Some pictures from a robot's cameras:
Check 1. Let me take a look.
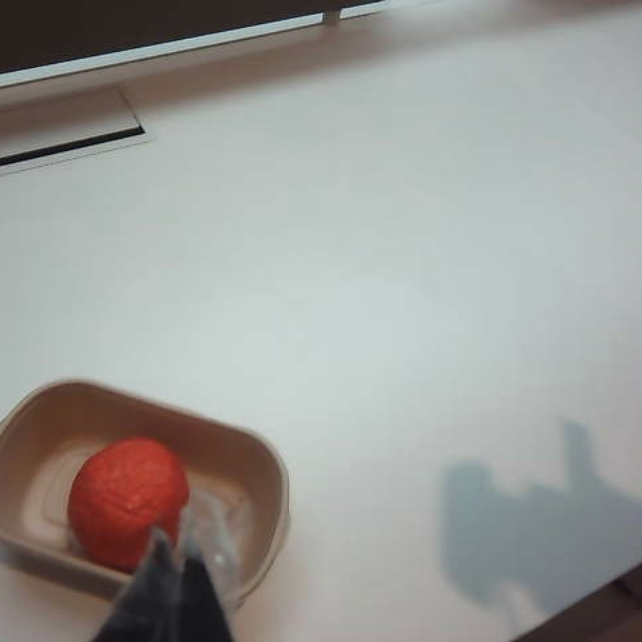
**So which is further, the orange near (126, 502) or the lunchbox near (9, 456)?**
Looks like the lunchbox.

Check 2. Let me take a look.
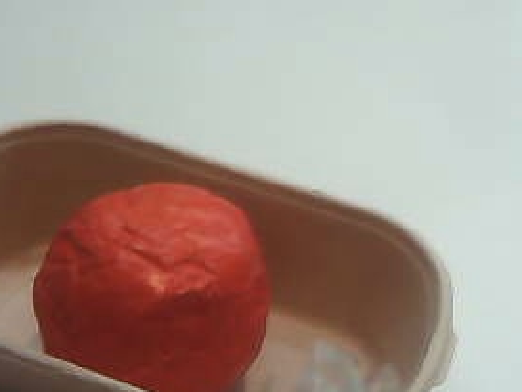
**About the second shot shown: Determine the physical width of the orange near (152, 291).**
About 7.2 centimeters.

